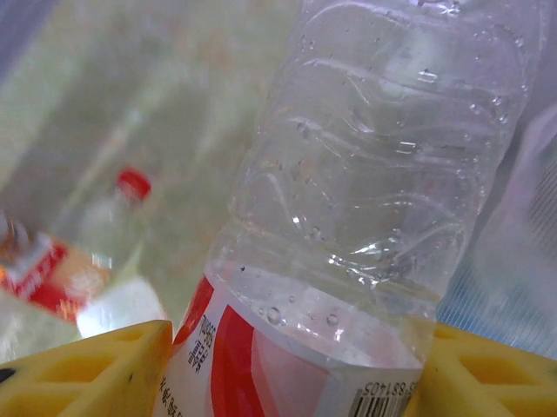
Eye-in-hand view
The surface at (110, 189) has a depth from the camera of 33 centimetres.
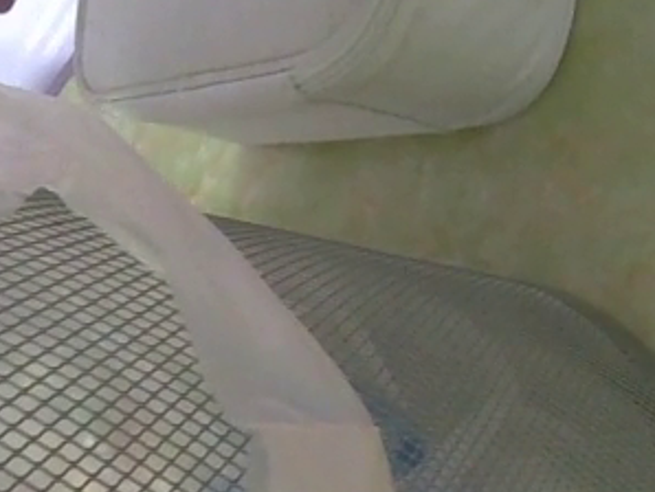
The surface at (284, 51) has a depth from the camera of 31 centimetres.
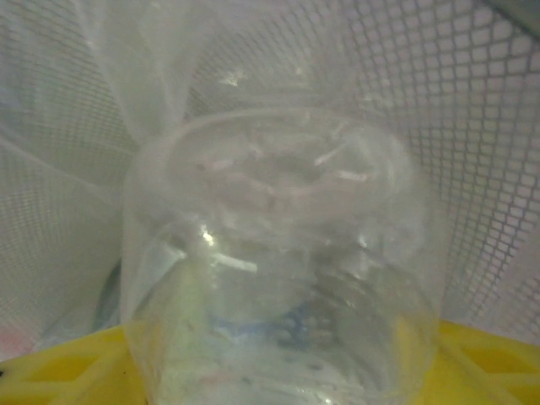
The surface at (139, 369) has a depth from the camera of 8 centimetres.
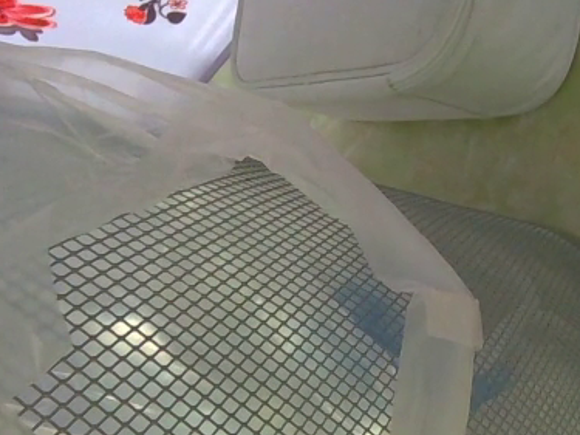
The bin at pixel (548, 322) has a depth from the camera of 22 centimetres.
